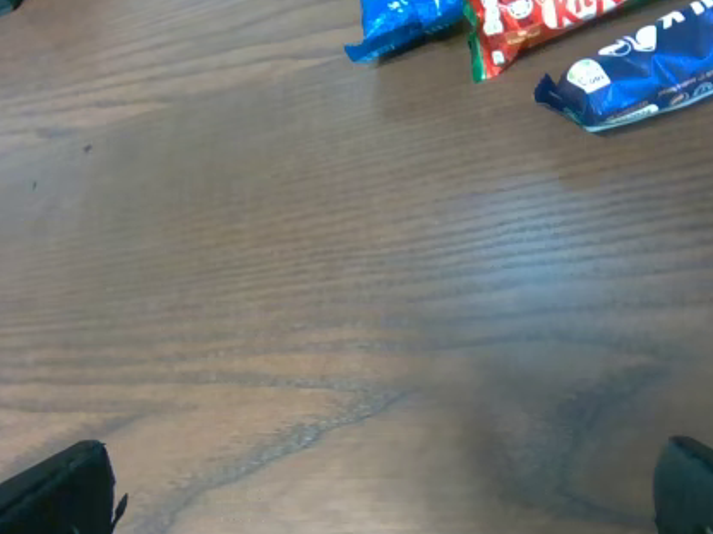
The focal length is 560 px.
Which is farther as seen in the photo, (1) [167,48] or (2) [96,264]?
(1) [167,48]

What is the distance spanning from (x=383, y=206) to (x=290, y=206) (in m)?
0.044

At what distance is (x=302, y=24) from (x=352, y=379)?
0.681 feet

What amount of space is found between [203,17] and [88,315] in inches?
7.84

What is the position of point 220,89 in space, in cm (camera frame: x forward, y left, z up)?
(30.8, 7.4, 9.7)

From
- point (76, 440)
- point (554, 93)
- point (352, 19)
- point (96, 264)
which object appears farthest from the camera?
point (352, 19)

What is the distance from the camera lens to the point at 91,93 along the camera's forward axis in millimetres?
350

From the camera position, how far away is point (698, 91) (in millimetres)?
192

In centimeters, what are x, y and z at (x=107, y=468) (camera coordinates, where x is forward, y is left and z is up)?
(9.6, 4.3, -3.5)

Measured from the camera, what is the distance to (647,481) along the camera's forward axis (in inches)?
6.00

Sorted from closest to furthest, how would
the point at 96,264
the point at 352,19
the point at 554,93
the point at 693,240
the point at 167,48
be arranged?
the point at 693,240 < the point at 554,93 < the point at 96,264 < the point at 352,19 < the point at 167,48

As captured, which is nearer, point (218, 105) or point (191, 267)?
point (191, 267)

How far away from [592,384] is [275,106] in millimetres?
201

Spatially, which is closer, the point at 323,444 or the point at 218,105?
the point at 323,444

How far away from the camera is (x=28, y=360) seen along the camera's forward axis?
260 mm

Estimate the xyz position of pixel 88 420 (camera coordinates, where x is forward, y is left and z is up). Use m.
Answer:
(0.232, 0.111, -0.064)

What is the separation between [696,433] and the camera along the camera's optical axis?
0.154 m

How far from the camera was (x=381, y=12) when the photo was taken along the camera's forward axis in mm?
252

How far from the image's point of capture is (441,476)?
0.566 ft

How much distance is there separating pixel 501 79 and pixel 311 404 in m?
0.159

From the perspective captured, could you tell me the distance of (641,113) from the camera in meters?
0.195

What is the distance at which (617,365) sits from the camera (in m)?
0.170

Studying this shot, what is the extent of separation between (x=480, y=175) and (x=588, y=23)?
0.289 ft
